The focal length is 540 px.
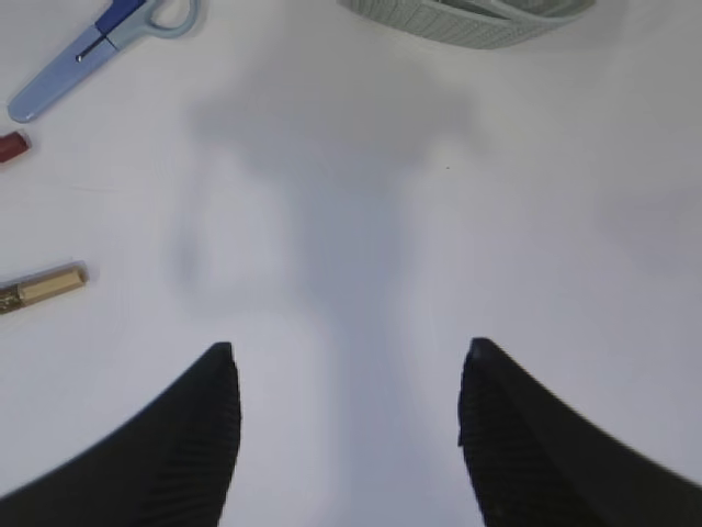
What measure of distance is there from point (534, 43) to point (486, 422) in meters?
0.31

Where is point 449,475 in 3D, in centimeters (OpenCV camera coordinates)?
(6.2, 14.9, 34.8)

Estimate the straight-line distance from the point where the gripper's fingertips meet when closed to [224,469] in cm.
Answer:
3.4

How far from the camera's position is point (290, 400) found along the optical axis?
1.091 ft

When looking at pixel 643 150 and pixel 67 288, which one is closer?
pixel 67 288

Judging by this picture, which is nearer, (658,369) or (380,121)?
(380,121)

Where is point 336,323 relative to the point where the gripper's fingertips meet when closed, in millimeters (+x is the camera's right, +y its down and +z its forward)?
(-9, 25, 214)

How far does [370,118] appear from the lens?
0.33 metres

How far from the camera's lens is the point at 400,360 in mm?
341

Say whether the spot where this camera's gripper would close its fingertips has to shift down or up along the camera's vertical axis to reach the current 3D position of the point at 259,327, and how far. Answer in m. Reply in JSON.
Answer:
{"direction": "down", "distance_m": 0.026}

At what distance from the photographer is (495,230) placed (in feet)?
1.14

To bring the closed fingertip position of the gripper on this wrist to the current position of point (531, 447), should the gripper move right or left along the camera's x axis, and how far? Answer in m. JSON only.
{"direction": "right", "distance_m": 0.028}

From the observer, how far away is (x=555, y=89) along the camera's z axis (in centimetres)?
34.9

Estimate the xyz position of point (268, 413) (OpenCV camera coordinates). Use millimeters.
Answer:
(-52, 104, 331)

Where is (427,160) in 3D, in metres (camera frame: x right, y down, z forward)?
(0.047, -0.052, 0.339)

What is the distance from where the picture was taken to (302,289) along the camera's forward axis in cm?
33.1

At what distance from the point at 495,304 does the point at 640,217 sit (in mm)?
114

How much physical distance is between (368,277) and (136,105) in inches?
6.69

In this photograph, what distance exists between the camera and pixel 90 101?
311mm

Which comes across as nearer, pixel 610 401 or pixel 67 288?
pixel 67 288

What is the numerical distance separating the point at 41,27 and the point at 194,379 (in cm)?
29.4

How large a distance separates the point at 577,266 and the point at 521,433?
0.30 m

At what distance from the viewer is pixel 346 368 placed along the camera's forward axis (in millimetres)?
337

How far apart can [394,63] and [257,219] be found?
128mm

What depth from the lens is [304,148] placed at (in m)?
0.33
